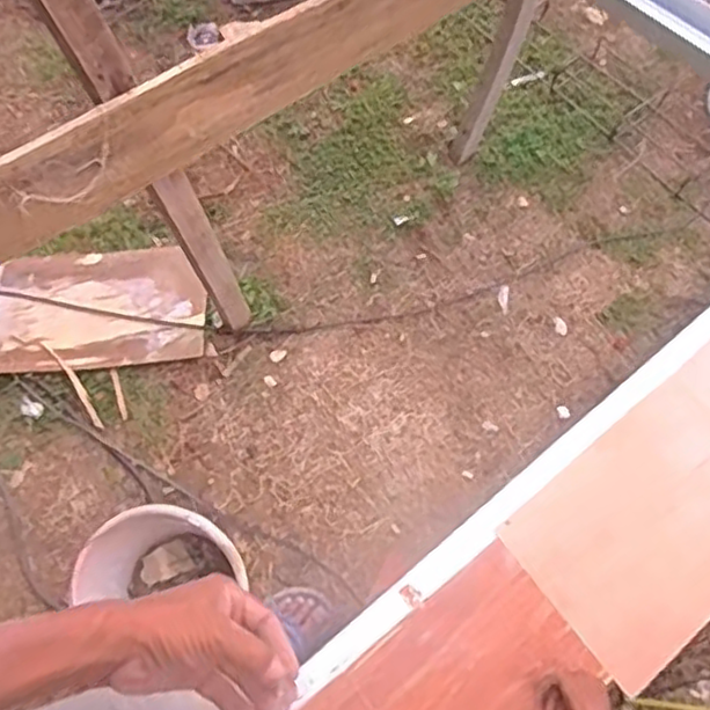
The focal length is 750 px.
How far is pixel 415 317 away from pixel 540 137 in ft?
1.893

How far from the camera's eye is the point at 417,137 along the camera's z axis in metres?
1.849

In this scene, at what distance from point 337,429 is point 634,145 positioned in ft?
3.253

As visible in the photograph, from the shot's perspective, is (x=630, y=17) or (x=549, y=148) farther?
(x=630, y=17)

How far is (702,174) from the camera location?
1.734 meters

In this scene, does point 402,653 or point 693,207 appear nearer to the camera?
point 402,653

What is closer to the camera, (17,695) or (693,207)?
(17,695)

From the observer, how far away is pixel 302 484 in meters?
1.526

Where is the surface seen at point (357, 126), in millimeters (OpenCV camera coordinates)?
(6, -578, 1862)

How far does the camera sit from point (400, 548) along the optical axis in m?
1.475

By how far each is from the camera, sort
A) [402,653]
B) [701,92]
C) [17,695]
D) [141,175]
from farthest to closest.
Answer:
[701,92] → [402,653] → [141,175] → [17,695]

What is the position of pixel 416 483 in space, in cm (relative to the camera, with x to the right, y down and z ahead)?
(12.3, 25.1, 152.2)

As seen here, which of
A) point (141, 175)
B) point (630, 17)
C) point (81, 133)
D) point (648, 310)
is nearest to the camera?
point (81, 133)

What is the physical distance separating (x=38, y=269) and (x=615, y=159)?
137.9 centimetres

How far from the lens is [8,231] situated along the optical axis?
957 mm

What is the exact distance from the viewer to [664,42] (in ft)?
6.406

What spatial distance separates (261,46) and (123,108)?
0.652 ft

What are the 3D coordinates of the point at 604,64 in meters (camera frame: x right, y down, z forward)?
(0.651, -0.759, 1.890)

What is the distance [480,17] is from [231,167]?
806mm

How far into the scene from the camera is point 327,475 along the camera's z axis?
5.030 feet

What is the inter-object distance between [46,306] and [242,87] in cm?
88.8

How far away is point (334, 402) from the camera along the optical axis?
62.61 inches

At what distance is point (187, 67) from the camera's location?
3.022ft
